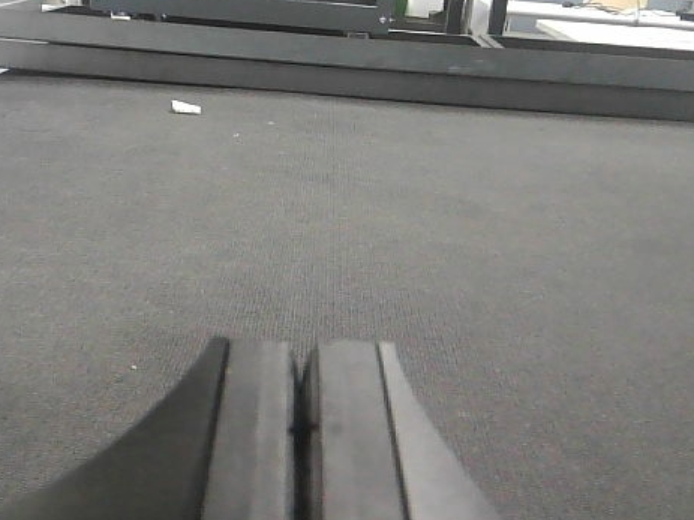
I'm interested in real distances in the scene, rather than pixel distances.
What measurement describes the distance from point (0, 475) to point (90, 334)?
4.44 inches

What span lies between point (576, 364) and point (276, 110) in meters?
0.584

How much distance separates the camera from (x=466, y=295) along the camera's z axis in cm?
49.0

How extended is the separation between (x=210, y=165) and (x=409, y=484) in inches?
24.86

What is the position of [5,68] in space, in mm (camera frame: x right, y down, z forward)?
(-489, -275, 1022)

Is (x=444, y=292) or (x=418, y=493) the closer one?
(x=418, y=493)

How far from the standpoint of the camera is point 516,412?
376mm

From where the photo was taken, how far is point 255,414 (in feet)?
0.305

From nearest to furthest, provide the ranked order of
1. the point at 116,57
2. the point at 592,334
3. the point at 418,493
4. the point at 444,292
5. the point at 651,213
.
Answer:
the point at 418,493 → the point at 592,334 → the point at 444,292 → the point at 651,213 → the point at 116,57

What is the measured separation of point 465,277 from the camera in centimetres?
51.8

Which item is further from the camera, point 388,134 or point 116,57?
point 116,57

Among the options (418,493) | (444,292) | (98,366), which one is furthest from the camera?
(444,292)

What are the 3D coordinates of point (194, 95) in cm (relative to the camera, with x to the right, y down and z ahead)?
(-20.0, -21.7, 95.3)

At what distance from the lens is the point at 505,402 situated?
15.10 inches

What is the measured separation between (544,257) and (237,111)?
18.11 inches

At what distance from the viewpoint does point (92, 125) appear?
78.0 cm

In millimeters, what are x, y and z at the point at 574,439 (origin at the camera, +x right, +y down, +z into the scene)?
(106, 84, 362)

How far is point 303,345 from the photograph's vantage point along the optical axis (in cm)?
41.1

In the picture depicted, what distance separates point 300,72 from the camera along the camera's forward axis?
998 mm

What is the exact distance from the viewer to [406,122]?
0.912 m

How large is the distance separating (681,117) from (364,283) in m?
0.726

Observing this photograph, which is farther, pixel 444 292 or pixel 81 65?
pixel 81 65

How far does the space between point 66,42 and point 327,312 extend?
0.719 m
